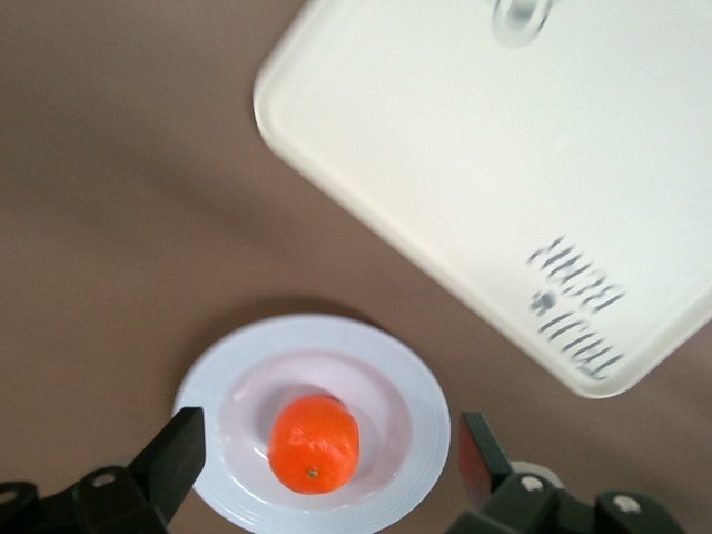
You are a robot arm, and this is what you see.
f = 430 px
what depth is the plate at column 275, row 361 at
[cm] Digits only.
34
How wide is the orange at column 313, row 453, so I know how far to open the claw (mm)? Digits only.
69
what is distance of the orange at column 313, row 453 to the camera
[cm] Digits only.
32
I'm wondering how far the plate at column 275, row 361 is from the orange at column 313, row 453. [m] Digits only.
0.07
